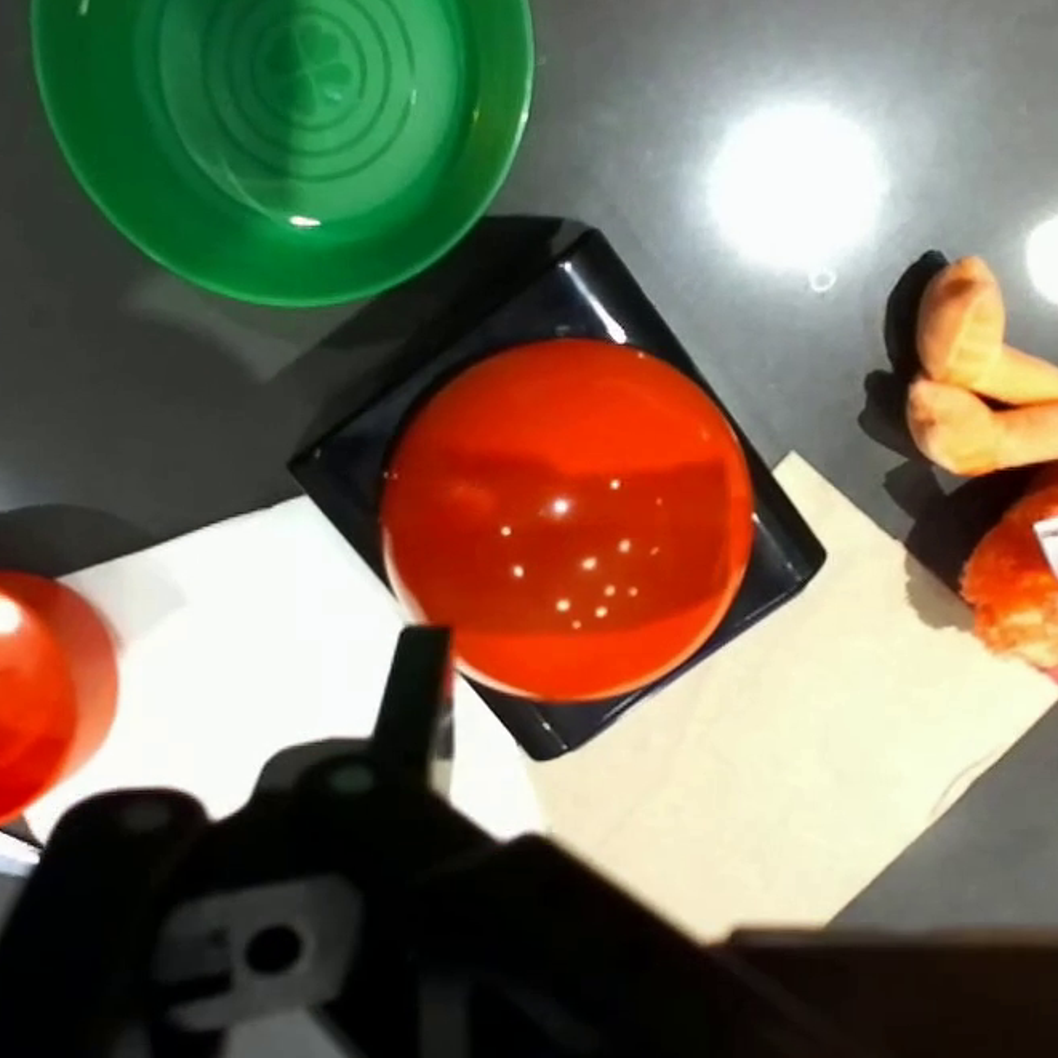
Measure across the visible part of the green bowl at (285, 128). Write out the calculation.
Physical span ≈ 11.3 cm
Edges: (56, 140), (519, 140)
Span in pixels = 519 - 56 = 463 px
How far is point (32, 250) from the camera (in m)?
0.341
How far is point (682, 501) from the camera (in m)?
0.262
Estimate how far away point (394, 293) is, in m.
0.351
